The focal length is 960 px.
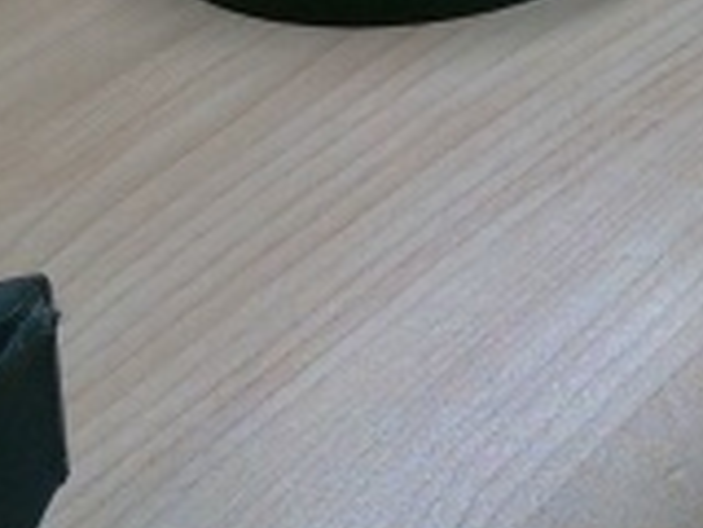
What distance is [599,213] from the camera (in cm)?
17.7

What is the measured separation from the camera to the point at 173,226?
186 mm

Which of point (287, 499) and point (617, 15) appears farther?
point (617, 15)

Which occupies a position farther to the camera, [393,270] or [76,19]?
[76,19]

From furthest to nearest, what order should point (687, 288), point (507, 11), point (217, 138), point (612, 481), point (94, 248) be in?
point (507, 11), point (217, 138), point (94, 248), point (687, 288), point (612, 481)

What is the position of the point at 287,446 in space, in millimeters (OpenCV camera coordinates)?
(-10, 28, 147)

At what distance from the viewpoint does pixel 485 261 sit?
0.171 meters

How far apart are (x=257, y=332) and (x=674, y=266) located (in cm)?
7.3

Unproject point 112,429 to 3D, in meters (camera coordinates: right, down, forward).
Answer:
(-0.039, 0.027, 0.152)

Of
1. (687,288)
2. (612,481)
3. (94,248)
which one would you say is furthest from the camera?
(94,248)

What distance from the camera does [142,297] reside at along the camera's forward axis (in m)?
0.173

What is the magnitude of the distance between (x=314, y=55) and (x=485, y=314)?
0.089m

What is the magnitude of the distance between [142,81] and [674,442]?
0.143m

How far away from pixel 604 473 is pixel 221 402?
6.0 cm

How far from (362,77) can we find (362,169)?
3.2 centimetres

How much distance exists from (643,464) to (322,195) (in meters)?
0.081

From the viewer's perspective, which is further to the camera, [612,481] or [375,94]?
[375,94]

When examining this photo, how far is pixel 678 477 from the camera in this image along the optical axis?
0.137 m

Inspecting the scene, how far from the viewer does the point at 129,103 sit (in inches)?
8.54

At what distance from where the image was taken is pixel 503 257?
0.171 m

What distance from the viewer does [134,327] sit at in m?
0.168

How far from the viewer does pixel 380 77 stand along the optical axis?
0.215 metres

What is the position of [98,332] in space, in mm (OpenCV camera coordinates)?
(-45, 12, 168)
